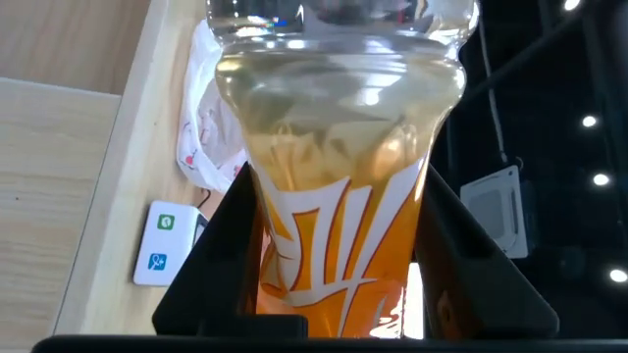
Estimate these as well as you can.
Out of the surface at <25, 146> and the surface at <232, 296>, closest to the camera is the surface at <232, 296>.
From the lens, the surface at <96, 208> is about 29 cm away.
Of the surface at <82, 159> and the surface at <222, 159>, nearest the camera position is the surface at <82, 159>.
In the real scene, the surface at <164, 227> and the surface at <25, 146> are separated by 15 cm, point to point.
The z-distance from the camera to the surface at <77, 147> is 31 cm.
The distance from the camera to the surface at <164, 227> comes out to 38 cm.
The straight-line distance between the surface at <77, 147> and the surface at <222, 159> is 40 cm.
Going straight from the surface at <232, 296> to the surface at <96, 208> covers 29 cm.
